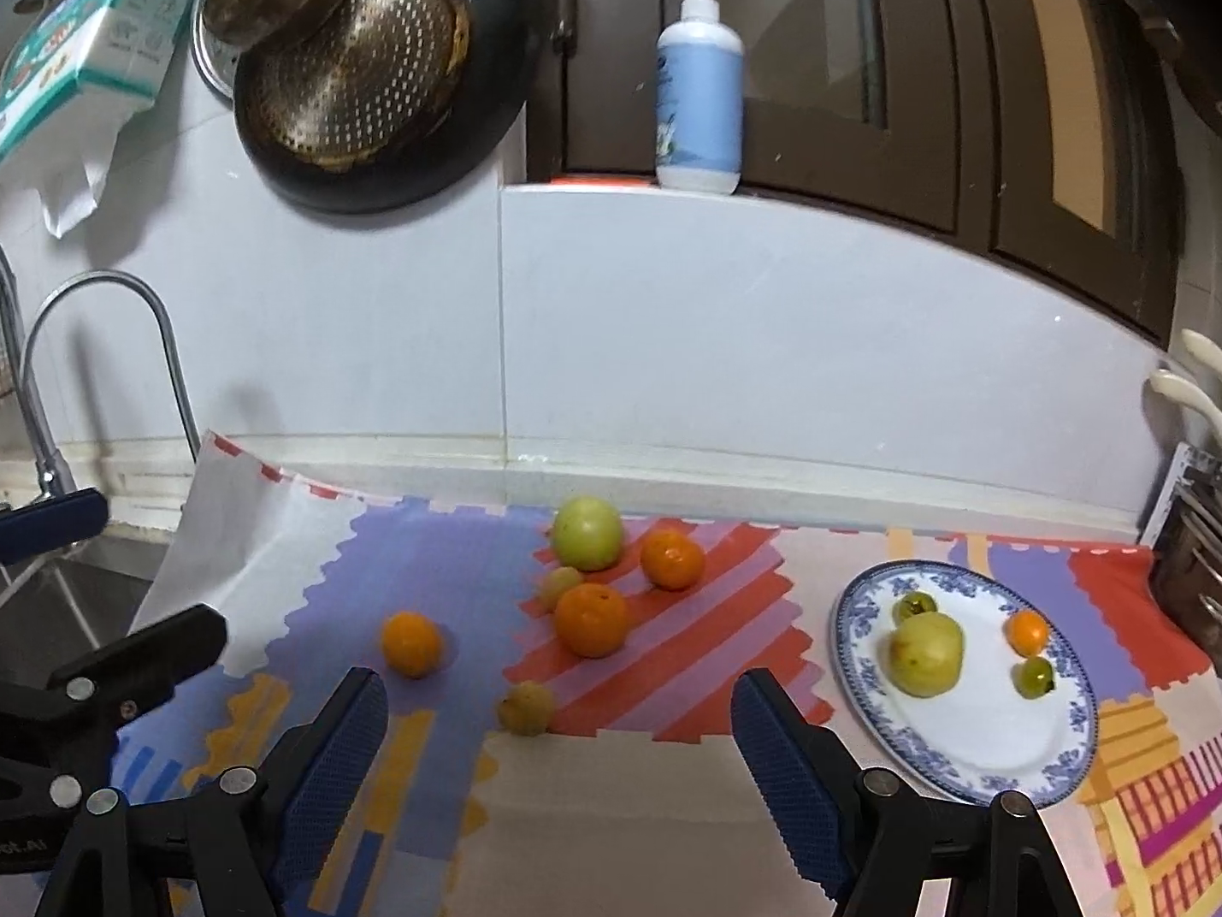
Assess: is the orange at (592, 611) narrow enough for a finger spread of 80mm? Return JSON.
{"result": true}
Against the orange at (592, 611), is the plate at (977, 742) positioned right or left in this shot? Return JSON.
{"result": "right"}
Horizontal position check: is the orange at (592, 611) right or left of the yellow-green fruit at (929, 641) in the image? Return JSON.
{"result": "left"}
